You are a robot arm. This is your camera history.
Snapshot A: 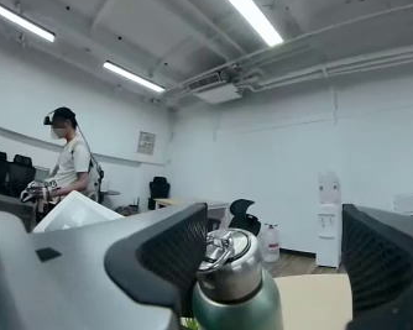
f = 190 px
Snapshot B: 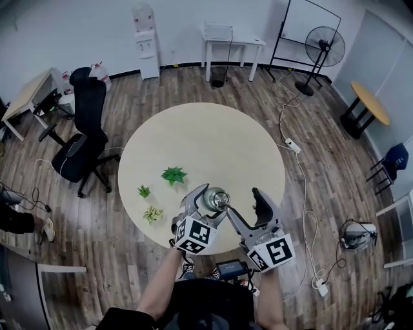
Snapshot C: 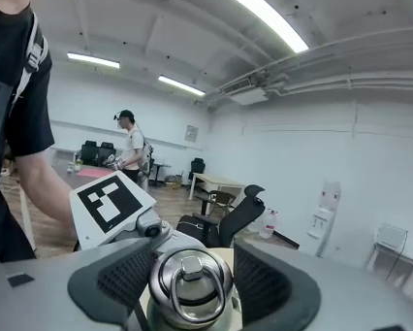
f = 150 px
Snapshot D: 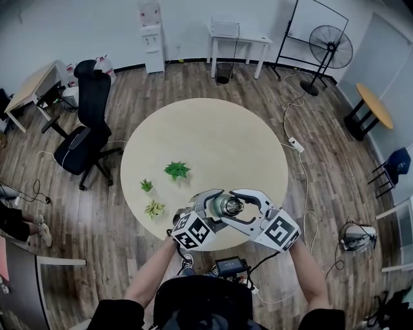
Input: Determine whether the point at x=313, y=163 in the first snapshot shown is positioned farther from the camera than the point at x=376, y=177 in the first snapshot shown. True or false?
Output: true
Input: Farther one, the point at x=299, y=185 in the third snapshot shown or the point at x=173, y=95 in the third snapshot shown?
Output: Probably the point at x=173, y=95 in the third snapshot shown.
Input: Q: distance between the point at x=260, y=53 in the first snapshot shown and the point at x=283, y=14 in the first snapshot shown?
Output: Approximately 0.81 m.
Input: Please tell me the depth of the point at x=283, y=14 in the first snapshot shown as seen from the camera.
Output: The depth is 2.04 m.
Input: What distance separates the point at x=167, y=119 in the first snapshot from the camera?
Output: It's 5.24 m away.
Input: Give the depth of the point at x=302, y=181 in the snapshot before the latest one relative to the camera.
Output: It's roughly 2.39 m from the lens.
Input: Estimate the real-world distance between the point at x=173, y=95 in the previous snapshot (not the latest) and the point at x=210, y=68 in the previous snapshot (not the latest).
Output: Close to 1.76 m.
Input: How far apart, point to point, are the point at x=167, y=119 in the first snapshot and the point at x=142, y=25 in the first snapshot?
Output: Close to 2.77 m.
